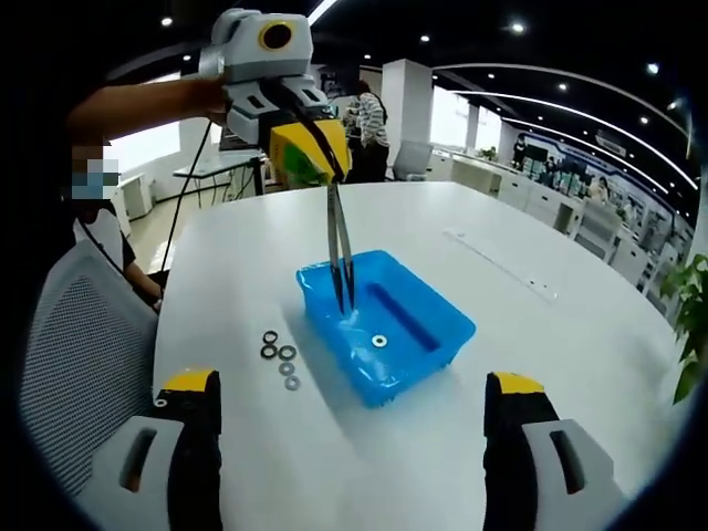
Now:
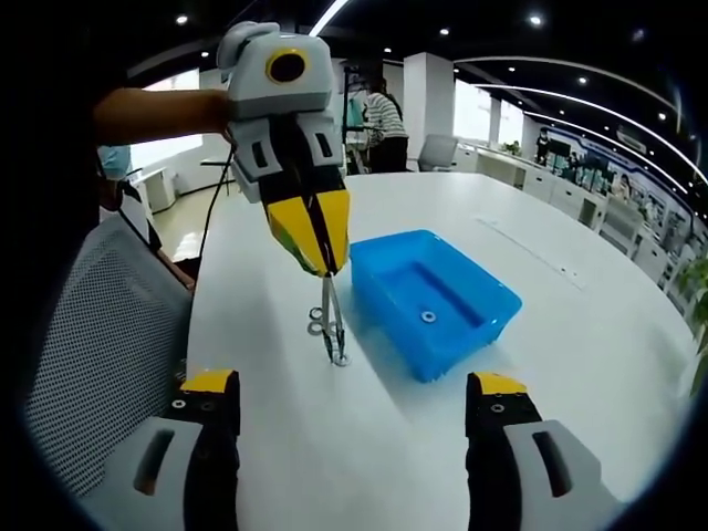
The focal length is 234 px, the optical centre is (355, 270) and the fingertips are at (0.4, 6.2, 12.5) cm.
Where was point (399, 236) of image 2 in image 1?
[354, 258]
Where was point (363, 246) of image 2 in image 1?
[316, 269]
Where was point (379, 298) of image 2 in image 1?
[329, 323]
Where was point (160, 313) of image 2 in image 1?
[128, 336]
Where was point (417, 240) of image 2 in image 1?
[373, 261]
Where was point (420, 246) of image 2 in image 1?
[376, 267]
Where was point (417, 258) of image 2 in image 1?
[373, 279]
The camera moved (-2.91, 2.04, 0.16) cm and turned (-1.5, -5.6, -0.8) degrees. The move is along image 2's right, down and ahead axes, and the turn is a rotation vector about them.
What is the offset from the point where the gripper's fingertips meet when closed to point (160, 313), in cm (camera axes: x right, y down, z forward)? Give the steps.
Same point in image 1: (128, 336)
Lens distortion: too large to triangulate
Depth by eye ~ 20.3 cm
Right of the camera ~ -23.2 cm
Down from the camera ~ 5.2 cm
Offset = (right, down, depth) - fingertips = (-23.2, 5.2, 20.3) - (0.4, 6.2, 12.5) = (-23.6, -1.0, 7.8) cm
Between the fingers? no
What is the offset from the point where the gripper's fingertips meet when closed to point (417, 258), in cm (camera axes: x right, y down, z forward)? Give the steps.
Same point in image 1: (373, 279)
Lens distortion: too large to triangulate
Depth by eye ~ 31.7 cm
Right of the camera ~ 8.6 cm
Down from the camera ~ -1.7 cm
Offset = (right, down, depth) - fingertips = (8.6, -1.7, 31.7) - (0.4, 6.2, 12.5) = (8.2, -7.9, 19.2) cm
Between the fingers? no
